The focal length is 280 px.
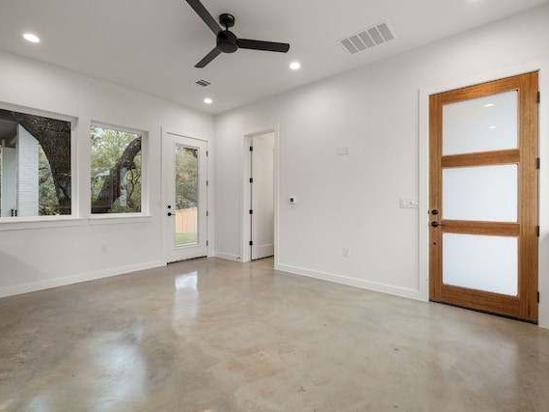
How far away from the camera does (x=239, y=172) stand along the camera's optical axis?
5.46 metres

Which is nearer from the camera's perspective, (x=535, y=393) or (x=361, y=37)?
(x=535, y=393)

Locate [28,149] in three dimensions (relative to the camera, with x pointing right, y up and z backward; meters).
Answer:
(-3.36, 0.78, -3.78)

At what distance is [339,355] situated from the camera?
2.14m

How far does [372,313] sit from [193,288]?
2283 mm

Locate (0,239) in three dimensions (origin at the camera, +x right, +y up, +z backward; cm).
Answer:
(-338, -42, -341)

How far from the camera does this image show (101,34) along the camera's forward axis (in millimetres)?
3065

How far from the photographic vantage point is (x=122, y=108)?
4513 millimetres

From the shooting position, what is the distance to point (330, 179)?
414cm

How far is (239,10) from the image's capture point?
2663mm

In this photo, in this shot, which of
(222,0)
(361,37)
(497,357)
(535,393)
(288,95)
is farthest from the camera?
(288,95)

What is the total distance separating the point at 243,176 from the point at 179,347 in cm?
359

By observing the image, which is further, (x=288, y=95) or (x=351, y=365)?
(x=288, y=95)

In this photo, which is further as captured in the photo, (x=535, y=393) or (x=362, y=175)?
(x=362, y=175)

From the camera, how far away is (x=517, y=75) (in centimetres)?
277

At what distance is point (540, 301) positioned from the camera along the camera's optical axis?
2.64m

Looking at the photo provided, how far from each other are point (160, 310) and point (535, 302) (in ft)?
12.2

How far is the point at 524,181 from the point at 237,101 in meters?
4.28

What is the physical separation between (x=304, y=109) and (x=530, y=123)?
2.74 metres

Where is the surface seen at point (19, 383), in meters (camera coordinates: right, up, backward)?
(-1.64, -1.14, -1.79)

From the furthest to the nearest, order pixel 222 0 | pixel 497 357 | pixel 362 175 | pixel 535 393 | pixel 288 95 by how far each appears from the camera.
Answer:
pixel 288 95 → pixel 362 175 → pixel 222 0 → pixel 497 357 → pixel 535 393

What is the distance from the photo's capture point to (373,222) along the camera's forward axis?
3.71 metres

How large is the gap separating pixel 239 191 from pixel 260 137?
1.19 metres
